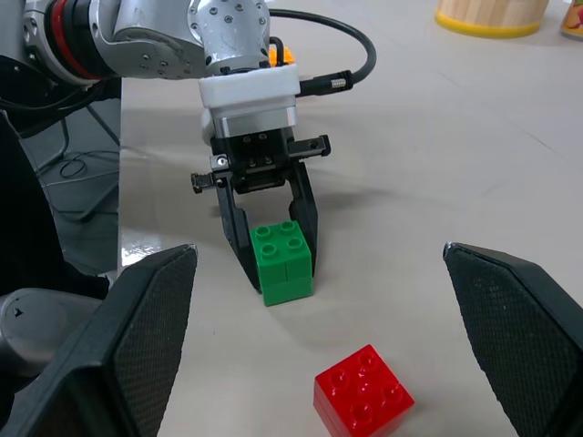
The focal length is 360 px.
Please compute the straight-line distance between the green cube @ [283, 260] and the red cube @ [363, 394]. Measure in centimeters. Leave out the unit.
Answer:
7.4
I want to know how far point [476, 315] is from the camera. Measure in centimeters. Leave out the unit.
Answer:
8.6
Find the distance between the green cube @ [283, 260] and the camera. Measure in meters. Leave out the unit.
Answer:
0.190
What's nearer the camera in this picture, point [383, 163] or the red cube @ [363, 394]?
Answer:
red cube @ [363, 394]
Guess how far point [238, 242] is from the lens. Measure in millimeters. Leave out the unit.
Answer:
215
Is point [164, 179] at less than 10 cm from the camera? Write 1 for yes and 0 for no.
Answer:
0
